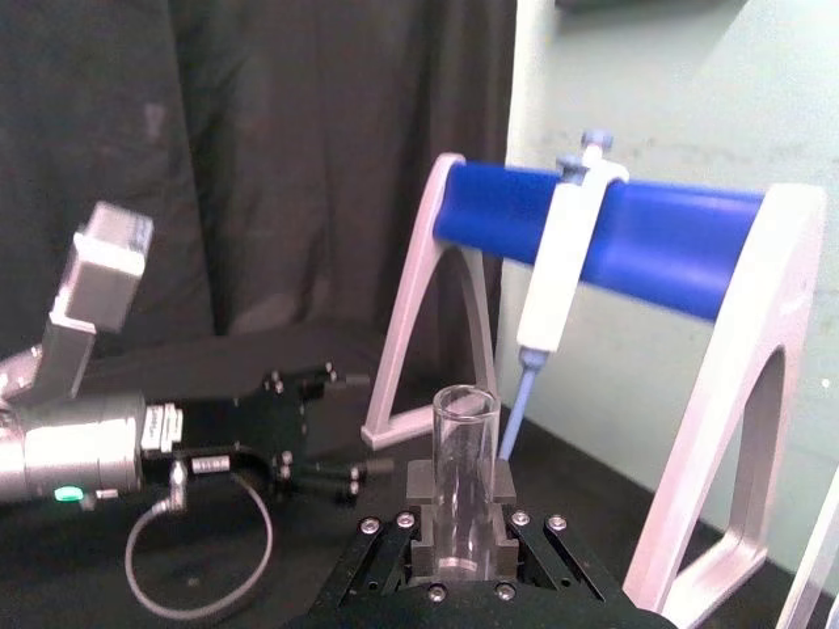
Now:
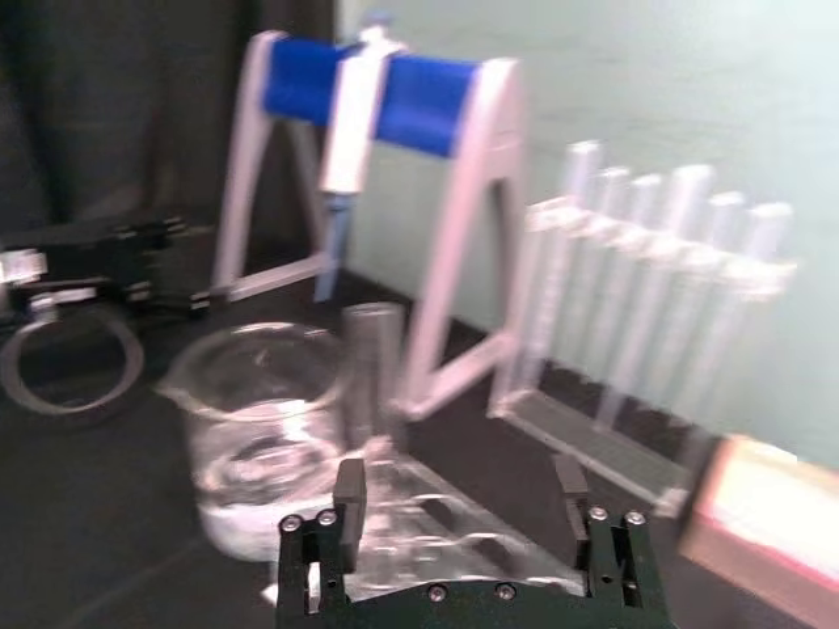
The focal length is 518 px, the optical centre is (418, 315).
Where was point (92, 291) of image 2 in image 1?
[231, 461]
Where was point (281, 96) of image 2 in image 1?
[457, 223]
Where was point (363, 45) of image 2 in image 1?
[583, 170]
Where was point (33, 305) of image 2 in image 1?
[164, 478]
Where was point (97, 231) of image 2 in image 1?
[251, 345]
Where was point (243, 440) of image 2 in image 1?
out of view
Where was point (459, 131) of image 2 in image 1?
[721, 284]
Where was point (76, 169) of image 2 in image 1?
[240, 283]
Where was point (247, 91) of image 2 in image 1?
[419, 215]
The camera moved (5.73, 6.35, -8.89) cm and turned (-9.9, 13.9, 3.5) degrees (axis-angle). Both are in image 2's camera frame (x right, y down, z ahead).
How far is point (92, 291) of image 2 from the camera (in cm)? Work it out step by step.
Match in image 1: (231, 461)
Lens distortion: small
Corrected for the turn = (231, 461) rotated by (9.9, -13.9, -3.5) degrees = (90, 396)
Disparity in y = 396 - 291 = 105 px
Pixels from centre = 396 - 315 = 81 px
Depth = (focal length × move down - pixels from centre × move ahead) / disparity = (518 × 6.35 - 81 × (-8.89)) / 105 = (3289.3 - (-720.09)) / 105 = 4009.39 / 105 = 38.2 cm
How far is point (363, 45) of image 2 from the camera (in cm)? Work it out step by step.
Match in image 1: (583, 170)
Lens distortion: small
Corrected for the turn = (583, 170) rotated by (9.9, -13.9, -3.5) degrees = (446, 70)
Disparity in x = 446 - 363 = 83 px
Pixels from centre = 446 - 418 = 28 px
Depth = (focal length × move right - pixels from centre × move ahead) / disparity = (518 × 5.73 - 28 × (-8.89)) / 83 = (2968.14 - (-248.92)) / 83 = 3217.06 / 83 = 38.8 cm
